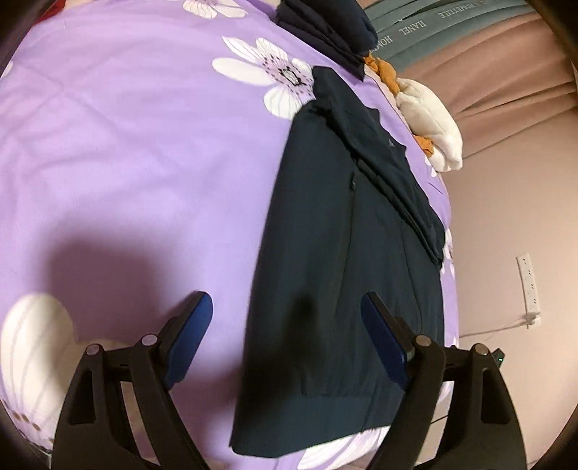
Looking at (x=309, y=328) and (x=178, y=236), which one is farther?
(x=309, y=328)

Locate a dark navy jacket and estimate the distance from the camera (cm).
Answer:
[343, 260], 18.8 cm

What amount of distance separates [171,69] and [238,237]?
0.166 metres

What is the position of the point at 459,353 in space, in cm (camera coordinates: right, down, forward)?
(6.9, 4.8, 6.1)

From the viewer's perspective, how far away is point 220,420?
0.085 m

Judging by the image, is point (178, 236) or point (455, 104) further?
point (455, 104)

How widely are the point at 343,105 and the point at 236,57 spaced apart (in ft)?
0.669

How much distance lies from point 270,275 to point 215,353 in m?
0.057

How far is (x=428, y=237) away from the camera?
421 mm

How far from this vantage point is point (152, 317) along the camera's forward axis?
8.7 cm

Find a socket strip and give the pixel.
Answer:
(529,285)

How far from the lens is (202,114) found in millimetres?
147

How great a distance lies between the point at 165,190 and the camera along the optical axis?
0.112 m

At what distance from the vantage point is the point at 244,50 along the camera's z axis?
0.221 m

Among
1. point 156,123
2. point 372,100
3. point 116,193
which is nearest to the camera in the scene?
point 116,193

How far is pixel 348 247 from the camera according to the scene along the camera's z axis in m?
0.200

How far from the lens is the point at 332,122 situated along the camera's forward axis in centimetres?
27.8

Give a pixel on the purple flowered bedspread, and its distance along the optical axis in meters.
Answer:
(144, 162), 0.106 meters

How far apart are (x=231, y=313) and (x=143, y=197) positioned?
0.267 ft

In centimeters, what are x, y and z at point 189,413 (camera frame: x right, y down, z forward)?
(-5.1, 8.9, 7.7)
